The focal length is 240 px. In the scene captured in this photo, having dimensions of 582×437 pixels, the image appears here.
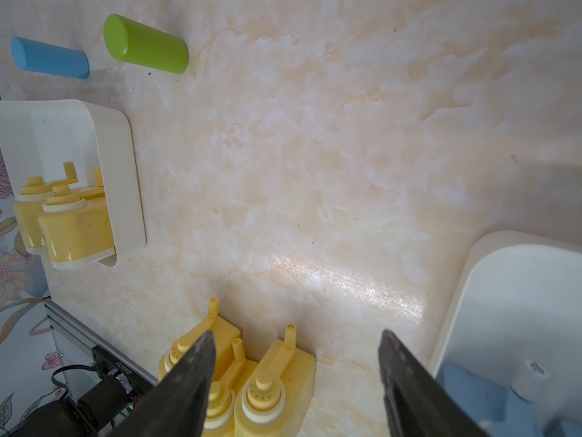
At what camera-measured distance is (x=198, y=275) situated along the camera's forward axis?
11.95 inches

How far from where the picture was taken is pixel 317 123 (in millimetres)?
188

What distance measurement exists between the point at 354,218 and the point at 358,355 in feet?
0.399

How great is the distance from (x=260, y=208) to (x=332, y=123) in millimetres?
98

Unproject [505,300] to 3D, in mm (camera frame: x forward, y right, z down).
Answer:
(159, 141, 50)

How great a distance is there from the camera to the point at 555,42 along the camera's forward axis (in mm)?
120

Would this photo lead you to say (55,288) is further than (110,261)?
Yes

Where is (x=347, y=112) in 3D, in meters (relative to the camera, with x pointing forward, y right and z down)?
(0.176, 0.042, -0.073)

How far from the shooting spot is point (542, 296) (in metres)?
0.149

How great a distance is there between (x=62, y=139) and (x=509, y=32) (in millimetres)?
515

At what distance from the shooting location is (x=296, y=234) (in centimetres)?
22.3

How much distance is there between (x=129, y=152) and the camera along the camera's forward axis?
0.293m

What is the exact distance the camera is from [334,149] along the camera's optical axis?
7.39 inches

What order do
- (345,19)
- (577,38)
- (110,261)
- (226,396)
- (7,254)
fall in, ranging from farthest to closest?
(7,254) → (110,261) → (226,396) → (345,19) → (577,38)

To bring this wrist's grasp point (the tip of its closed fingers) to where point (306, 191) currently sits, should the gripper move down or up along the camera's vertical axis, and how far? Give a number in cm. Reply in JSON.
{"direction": "up", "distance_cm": 7.0}

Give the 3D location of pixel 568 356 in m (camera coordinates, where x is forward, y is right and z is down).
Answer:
(0.151, 0.173, 0.080)

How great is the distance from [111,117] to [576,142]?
0.389 m

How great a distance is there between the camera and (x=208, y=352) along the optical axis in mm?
91

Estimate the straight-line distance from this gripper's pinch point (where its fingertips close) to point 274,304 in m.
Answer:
0.166

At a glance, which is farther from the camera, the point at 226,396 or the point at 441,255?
the point at 226,396

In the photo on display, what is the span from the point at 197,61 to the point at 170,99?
52 mm

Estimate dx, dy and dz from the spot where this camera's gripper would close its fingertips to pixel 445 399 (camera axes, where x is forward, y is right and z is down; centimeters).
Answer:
(-2.8, 4.1, 0.0)

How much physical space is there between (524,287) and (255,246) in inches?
8.20

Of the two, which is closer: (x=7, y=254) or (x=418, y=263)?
(x=418, y=263)

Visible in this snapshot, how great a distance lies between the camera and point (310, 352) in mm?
252

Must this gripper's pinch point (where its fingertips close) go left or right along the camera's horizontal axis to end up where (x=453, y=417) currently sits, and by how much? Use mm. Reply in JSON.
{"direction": "right", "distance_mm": 39}

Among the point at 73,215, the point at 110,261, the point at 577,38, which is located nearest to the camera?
the point at 577,38
